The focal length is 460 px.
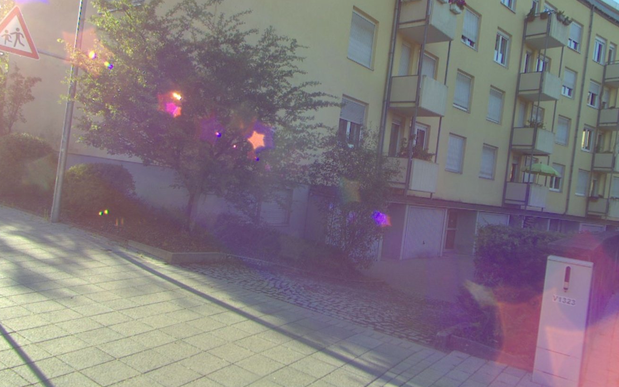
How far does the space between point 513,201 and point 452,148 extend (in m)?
5.63

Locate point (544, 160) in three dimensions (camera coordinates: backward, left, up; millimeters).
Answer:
(-27170, -13531, 1852)

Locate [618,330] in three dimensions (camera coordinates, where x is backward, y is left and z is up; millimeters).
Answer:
(-5682, -3688, -1576)

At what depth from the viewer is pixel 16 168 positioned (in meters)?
10.2

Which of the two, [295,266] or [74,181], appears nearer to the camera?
[74,181]

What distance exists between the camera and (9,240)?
21.8 ft

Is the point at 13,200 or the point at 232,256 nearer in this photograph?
the point at 232,256

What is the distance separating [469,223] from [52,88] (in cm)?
1783

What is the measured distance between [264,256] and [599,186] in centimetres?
3003

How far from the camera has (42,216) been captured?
868cm

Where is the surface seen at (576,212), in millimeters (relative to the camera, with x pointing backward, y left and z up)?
(-29961, -16903, -1130)

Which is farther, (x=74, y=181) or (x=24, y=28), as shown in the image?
(x=74, y=181)

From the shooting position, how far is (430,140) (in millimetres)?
19576

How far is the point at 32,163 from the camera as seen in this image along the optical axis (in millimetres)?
10406

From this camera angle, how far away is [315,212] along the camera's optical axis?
14.0m

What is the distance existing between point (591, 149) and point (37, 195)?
104 feet

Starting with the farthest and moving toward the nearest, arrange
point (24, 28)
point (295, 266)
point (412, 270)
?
point (412, 270) → point (295, 266) → point (24, 28)

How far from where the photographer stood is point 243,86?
813cm

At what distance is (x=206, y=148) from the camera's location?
27.5ft

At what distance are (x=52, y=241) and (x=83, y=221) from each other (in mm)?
1746

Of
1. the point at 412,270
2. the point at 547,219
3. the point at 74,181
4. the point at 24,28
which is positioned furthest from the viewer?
the point at 547,219

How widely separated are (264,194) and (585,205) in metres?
29.1

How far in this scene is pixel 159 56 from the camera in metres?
7.62
